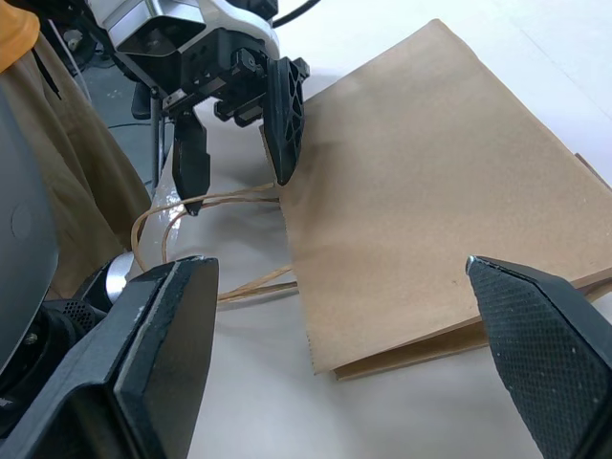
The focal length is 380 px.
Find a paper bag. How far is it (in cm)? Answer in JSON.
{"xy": [427, 169], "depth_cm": 17.8}
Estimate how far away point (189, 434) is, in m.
0.075
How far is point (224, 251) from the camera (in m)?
0.244
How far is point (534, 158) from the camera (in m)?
0.154
